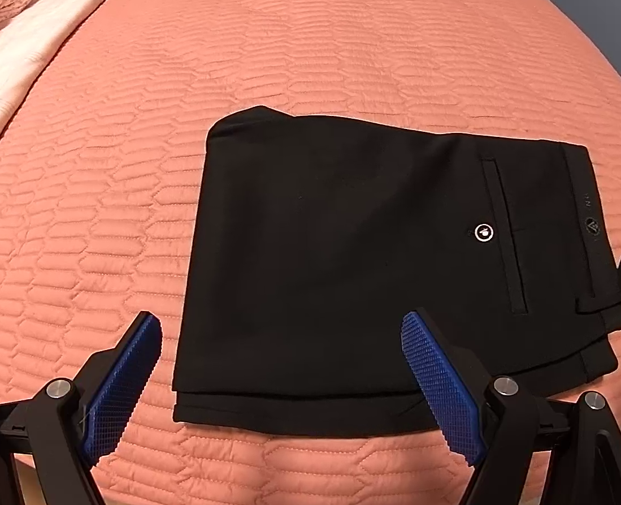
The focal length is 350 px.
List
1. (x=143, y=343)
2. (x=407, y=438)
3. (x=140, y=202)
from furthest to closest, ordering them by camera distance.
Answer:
1. (x=140, y=202)
2. (x=407, y=438)
3. (x=143, y=343)

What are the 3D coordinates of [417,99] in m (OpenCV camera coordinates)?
(0.113, -0.154, 0.324)

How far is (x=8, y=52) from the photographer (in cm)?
44.9

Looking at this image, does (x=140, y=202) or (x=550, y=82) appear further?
(x=550, y=82)

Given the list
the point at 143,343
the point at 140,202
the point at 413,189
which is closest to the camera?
the point at 143,343

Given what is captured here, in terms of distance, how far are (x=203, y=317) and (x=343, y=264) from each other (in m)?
0.094

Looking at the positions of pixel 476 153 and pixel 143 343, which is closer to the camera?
pixel 143 343

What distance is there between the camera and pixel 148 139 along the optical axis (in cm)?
32.4

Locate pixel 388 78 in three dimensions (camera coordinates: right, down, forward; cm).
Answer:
(8.9, -18.7, 34.2)

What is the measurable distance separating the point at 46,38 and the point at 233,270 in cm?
69.7

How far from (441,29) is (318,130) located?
0.307 meters

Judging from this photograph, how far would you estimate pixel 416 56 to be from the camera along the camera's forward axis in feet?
1.176

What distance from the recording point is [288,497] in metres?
0.176

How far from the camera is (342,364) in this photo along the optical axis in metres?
0.194

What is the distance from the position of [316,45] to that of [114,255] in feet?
1.097

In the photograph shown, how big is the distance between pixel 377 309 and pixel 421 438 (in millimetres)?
89

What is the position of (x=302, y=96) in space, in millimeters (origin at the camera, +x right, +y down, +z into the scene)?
(-7, -158, 333)

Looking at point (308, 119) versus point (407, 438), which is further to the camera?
point (308, 119)

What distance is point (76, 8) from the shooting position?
52.2cm

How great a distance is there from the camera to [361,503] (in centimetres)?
17.2

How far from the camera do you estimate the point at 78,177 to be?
30.9cm

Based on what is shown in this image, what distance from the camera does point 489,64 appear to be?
13.77 inches

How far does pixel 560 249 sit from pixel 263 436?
235 mm
